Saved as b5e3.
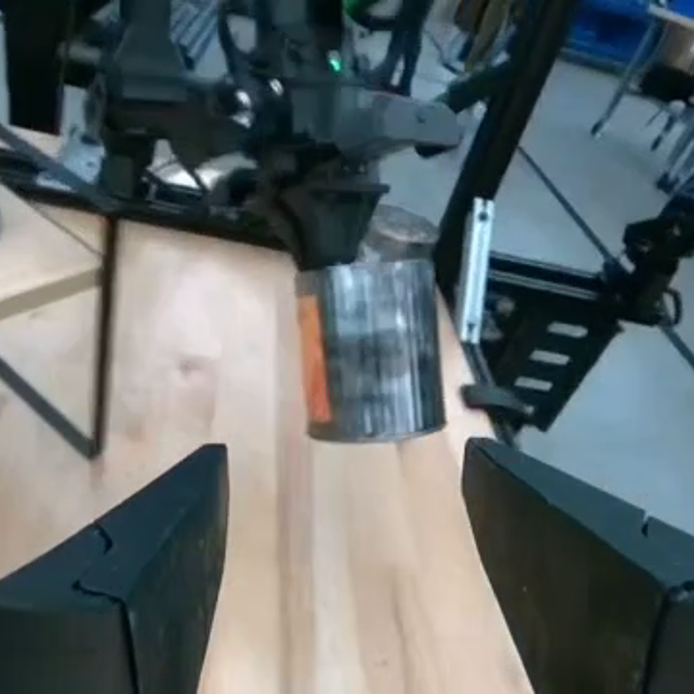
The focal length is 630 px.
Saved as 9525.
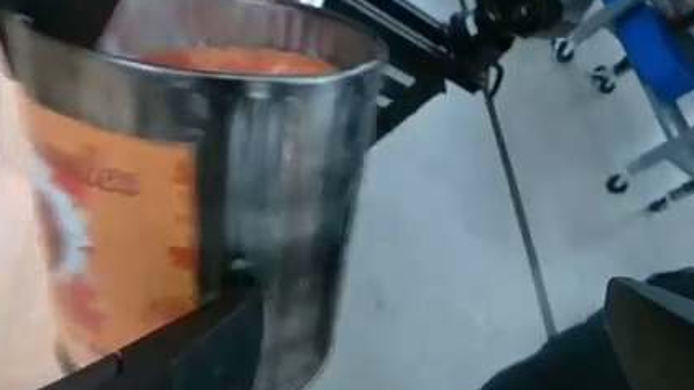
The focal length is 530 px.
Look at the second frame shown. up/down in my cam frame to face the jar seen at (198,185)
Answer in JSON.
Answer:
{"result": "up"}
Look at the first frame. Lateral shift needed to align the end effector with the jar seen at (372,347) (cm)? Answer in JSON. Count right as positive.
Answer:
{"right_cm": 3.3}
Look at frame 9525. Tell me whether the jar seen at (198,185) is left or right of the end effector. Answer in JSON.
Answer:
{"result": "left"}
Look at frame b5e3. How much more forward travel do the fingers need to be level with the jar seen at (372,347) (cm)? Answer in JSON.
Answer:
{"result_cm": 19.6}
